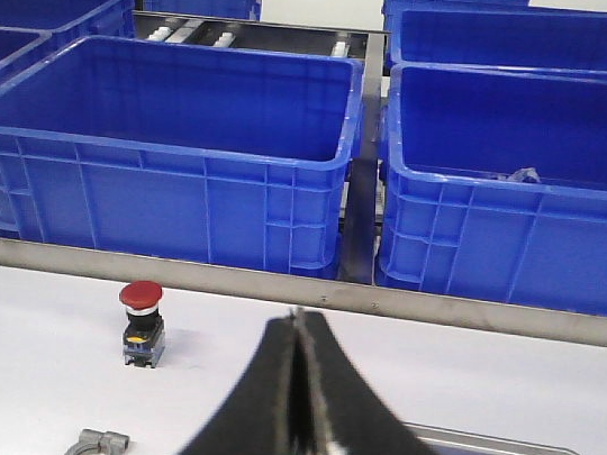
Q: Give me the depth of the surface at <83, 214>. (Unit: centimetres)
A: 62.3
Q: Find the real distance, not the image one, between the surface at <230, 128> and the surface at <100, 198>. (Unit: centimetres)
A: 30.3
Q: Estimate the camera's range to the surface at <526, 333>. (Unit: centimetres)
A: 61.0
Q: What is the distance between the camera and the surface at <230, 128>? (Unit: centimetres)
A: 86.0
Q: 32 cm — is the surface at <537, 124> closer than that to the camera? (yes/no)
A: No
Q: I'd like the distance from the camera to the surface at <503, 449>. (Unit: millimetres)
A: 466
